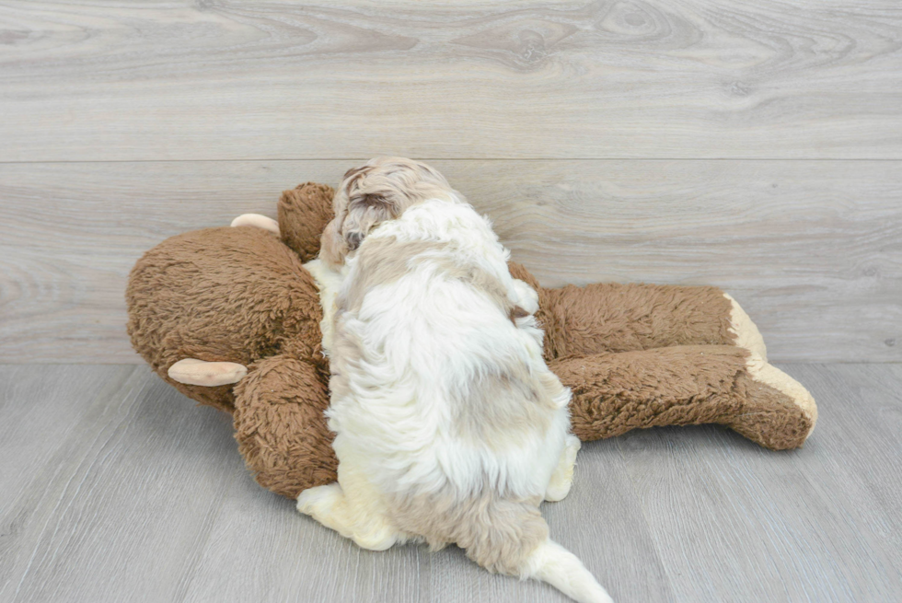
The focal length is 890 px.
Prompt: Would a 20 cm slot accommodate the brown teddy bear at (281, 365) widthwise?
Response: no

Prompt: length the brown teddy bear at (281, 365) please
Response: 56.0 cm

Prompt: How much distance separates the camera from the brown teddy bear at (281, 365)?
Response: 69.3 cm

